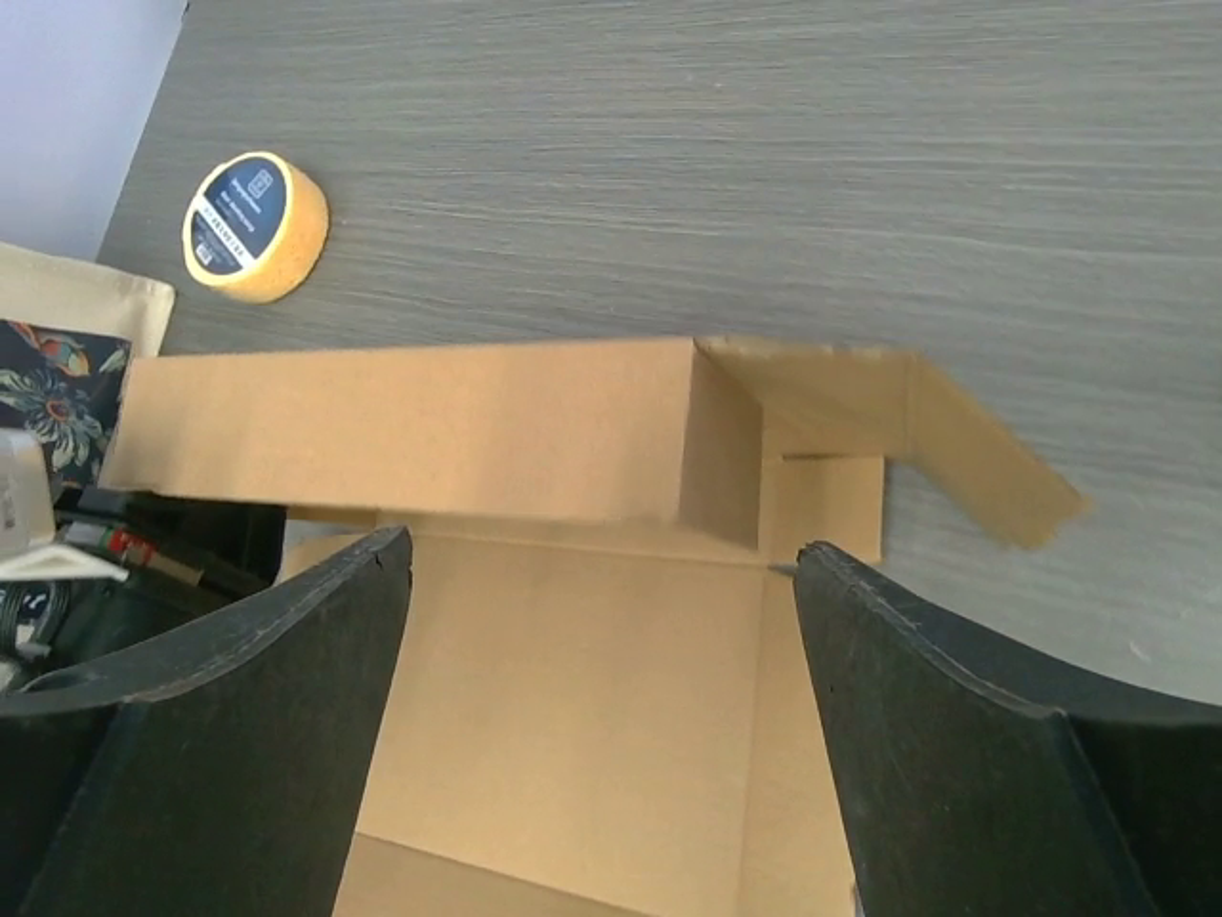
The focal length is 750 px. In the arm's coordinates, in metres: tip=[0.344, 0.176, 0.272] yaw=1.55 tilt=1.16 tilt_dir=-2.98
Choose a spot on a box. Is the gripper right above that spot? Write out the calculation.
Box: pixel (600, 744)
Spot straight below the gripper: (801, 610)
Error right in the picture ≈ -0.111 m
Error up in the picture ≈ -0.069 m
Picture right, in the arm's axes = (cos(yaw), sin(yaw)) = (cos(1.55), sin(1.55)) = (0.021, 1.000)
Picture up, in the arm's axes = (-sin(yaw), cos(yaw)) = (-1.000, 0.021)
Move = error right · picture right + error up · picture up = -0.111 · (0.021, 1.000) + (-0.069) · (-1.000, 0.021) = (0.067, -0.112) m
New position = tip + move = (0.344, 0.176) + (0.067, -0.112) = (0.411, 0.064) m
Distance to move = √(0.067² + (-0.112)²) = 0.131 m
Lined up (within 0.02 m)? 0.131 ≥ 0.02, so no
